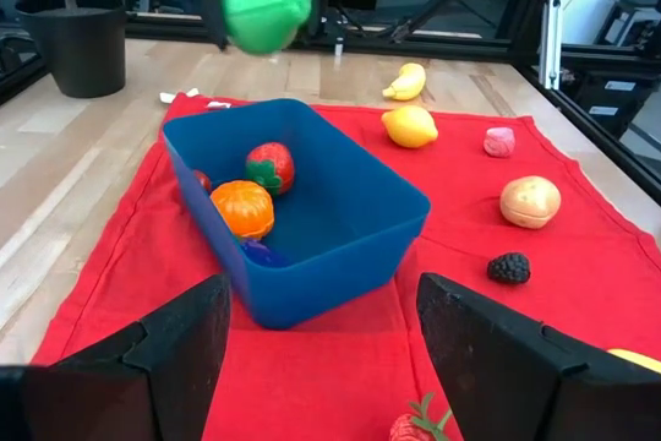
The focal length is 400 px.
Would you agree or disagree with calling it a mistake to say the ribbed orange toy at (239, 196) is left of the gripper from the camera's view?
Disagree.

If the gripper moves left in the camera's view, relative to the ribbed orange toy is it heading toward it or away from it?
Toward it.

